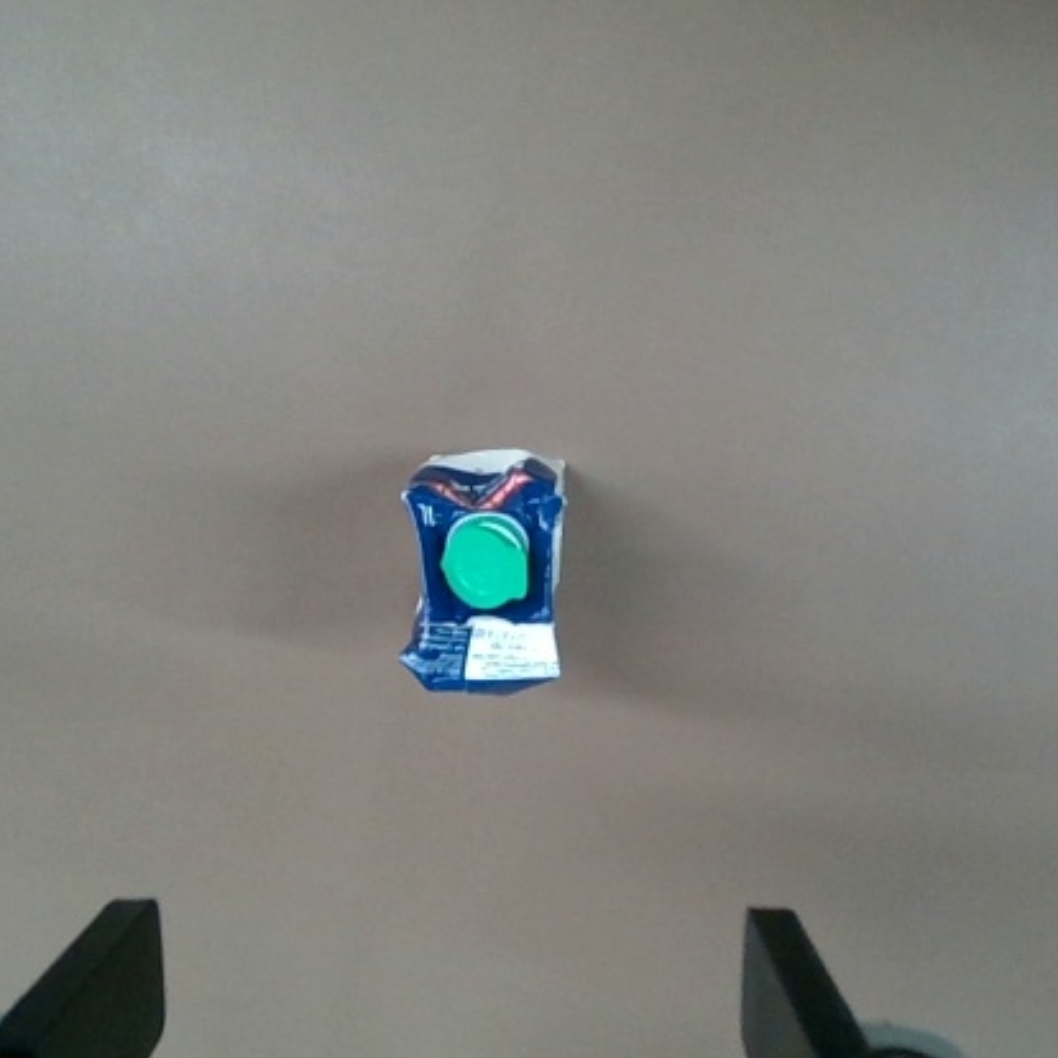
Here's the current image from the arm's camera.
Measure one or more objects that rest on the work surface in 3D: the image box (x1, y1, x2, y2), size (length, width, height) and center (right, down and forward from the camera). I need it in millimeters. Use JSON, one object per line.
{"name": "blue carton with green cap", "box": [401, 450, 567, 695], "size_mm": [83, 58, 200], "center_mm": [-13, 6, 452]}

